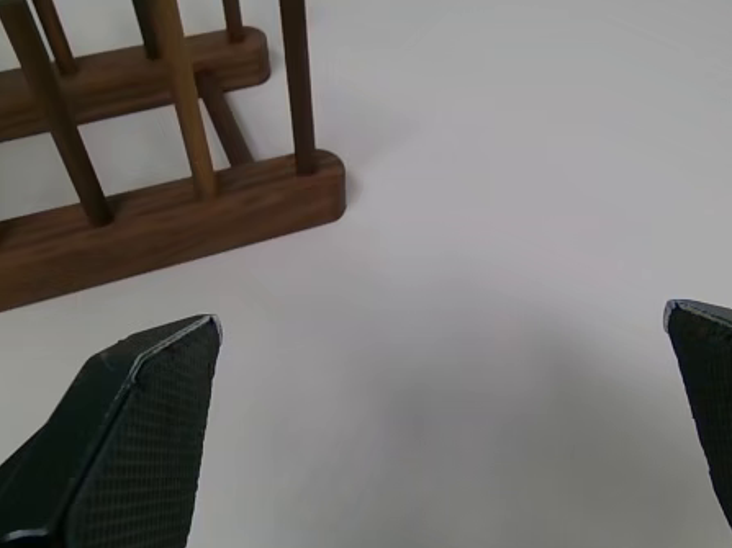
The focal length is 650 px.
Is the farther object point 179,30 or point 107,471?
point 179,30

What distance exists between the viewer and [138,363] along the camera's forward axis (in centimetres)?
7.6

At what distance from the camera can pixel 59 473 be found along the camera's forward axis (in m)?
0.061

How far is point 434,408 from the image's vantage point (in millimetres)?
189

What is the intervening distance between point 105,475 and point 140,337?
0.083 feet

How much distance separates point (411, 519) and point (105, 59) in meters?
0.247

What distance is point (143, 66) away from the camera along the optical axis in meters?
0.298

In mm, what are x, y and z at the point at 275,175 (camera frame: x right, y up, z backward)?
(-33, 36, -242)

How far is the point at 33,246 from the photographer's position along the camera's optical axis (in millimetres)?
219

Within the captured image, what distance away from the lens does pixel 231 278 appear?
233mm

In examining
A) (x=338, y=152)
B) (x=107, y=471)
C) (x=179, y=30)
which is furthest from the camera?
(x=338, y=152)

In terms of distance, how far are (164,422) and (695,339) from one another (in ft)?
0.244

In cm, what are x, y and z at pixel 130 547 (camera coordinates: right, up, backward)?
(-2.5, -2.9, -6.8)

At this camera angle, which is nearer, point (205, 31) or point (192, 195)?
point (192, 195)

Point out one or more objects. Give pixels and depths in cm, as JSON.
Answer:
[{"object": "rack", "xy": [112, 213], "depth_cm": 22.7}]

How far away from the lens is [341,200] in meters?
0.246

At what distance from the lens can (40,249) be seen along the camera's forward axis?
22.0 cm

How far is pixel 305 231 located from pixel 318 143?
5.5 centimetres
